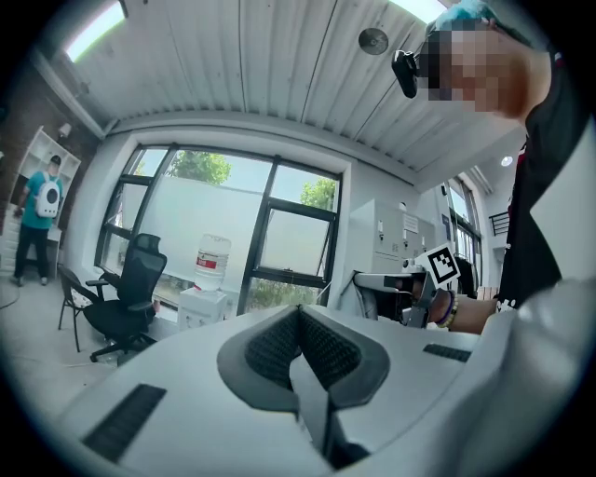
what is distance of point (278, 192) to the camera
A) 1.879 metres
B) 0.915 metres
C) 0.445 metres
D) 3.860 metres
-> A)
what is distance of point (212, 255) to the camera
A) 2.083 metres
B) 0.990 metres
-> B)
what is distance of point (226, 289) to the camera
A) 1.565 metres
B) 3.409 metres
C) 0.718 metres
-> A)
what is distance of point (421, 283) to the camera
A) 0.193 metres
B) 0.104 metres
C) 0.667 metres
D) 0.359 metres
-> A)
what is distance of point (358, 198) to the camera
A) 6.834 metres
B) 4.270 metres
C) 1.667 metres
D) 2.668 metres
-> C)
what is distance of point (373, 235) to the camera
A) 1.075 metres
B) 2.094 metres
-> A)
